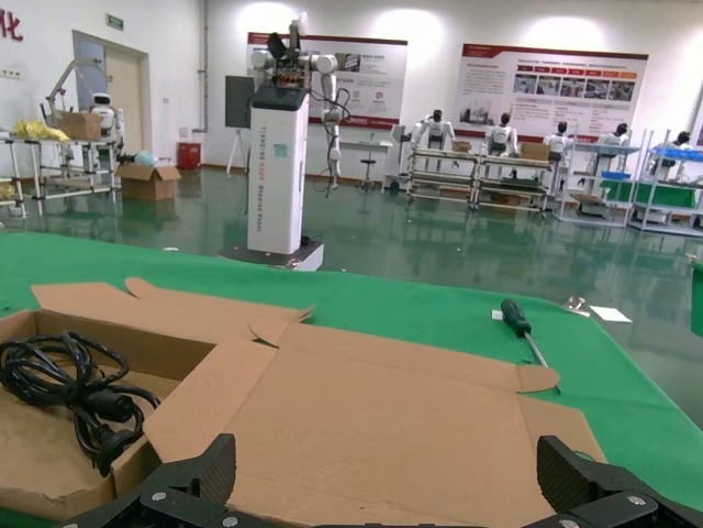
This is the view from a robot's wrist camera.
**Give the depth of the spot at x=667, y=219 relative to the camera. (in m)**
Around 5.75 meters.

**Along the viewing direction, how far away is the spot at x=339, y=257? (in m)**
Roughly 3.61 meters.

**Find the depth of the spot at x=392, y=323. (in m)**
0.65 meters.

